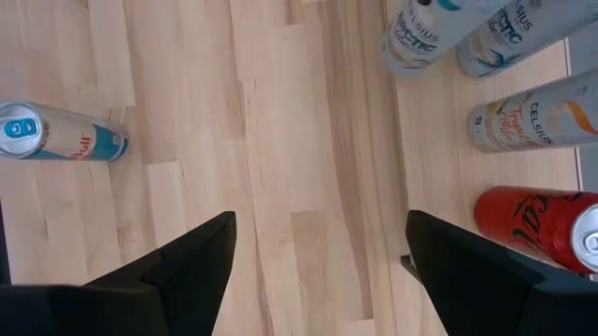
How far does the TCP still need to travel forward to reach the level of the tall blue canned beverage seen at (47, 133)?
16.1 cm
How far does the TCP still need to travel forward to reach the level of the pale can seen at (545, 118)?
14.0 cm
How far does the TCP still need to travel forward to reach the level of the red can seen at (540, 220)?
12.4 cm
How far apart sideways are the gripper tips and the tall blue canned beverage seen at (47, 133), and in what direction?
Left 23.0 cm
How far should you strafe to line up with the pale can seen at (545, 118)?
Right 18.6 cm
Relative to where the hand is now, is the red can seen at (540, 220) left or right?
Right
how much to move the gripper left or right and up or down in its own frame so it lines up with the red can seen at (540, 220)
Right 19.3 cm, then down 7.2 cm
